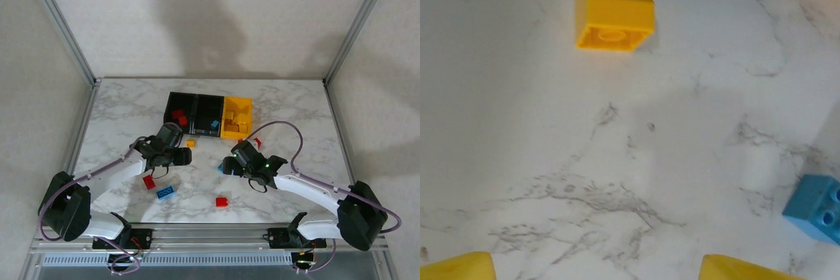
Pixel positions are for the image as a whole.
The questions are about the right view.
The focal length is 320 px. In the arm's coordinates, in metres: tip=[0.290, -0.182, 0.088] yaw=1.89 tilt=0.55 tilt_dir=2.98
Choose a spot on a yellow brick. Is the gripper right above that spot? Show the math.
Yellow brick: at (614, 15)
Where the gripper would land: (558, 220)
Error right in the picture: about 0.020 m
Error up in the picture: about 0.096 m
Picture right, in the arm's axes = (cos(yaw), sin(yaw)) = (cos(1.89), sin(1.89)) = (-0.314, 0.949)
Picture up, in the arm's axes = (-sin(yaw), cos(yaw)) = (-0.949, -0.314)
Move = error right * picture right + error up * picture up = 0.020 * (-0.314, 0.949) + 0.096 * (-0.949, -0.314) = (-0.097, -0.011) m
Goal = tip + move = (0.290, -0.182) + (-0.097, -0.011) = (0.193, -0.193) m
Length of the move = sqrt((-0.097)^2 + (-0.011)^2) = 0.098 m
Lined up (within 0.02 m)? 0.098 >= 0.02, so no
